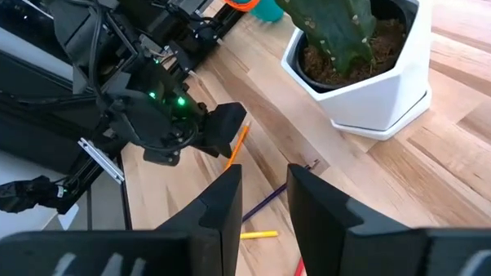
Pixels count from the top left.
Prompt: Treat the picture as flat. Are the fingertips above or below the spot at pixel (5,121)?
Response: In the picture, the fingertips are below the spot at pixel (5,121).

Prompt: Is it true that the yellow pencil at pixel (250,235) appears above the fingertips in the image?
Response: No.

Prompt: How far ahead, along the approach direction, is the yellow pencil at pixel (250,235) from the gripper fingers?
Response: 0.214 m ahead.

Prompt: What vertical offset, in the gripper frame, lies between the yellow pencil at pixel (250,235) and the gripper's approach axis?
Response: Jog 0.228 m down.

